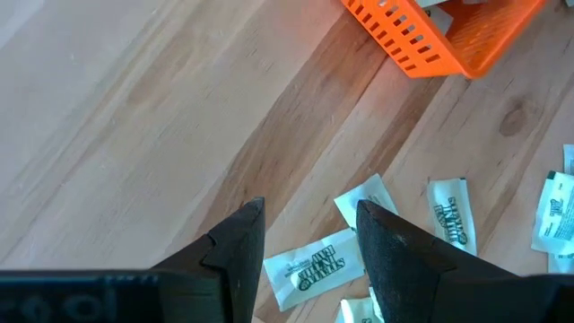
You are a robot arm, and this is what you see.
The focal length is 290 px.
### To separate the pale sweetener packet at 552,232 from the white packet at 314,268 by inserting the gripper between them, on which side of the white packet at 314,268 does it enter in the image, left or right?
right

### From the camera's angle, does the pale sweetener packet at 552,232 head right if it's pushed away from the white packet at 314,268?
yes

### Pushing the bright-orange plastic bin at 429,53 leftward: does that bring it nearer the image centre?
yes

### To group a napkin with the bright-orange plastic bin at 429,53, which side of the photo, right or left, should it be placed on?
right

